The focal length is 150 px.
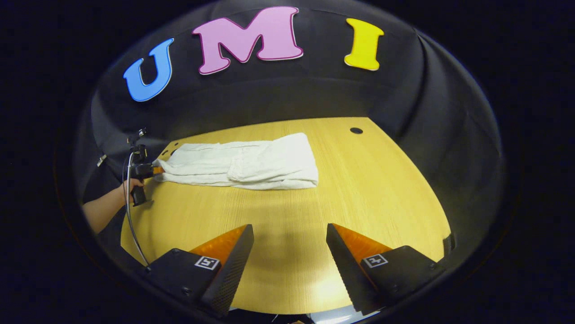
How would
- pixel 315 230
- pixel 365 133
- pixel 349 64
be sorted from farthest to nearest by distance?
pixel 365 133 > pixel 349 64 > pixel 315 230

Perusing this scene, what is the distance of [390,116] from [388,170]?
1.394 ft

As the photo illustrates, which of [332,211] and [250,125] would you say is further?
[250,125]

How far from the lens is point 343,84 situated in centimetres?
47.2

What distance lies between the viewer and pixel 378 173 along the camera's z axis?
37.8 centimetres

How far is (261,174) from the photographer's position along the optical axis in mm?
350

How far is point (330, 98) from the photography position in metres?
0.535

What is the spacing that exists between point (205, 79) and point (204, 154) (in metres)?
0.337

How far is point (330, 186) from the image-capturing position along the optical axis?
0.365 meters

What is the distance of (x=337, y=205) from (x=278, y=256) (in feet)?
0.623

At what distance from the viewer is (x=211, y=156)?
482 millimetres

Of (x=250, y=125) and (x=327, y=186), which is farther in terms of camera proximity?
(x=250, y=125)

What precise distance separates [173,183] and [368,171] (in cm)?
68.2

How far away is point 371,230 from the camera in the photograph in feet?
0.839

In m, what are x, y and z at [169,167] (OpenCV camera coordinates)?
(-0.495, 0.010, 0.449)

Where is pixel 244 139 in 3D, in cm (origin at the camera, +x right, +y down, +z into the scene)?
(-18.2, -12.2, 57.0)

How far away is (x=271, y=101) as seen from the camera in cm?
53.1
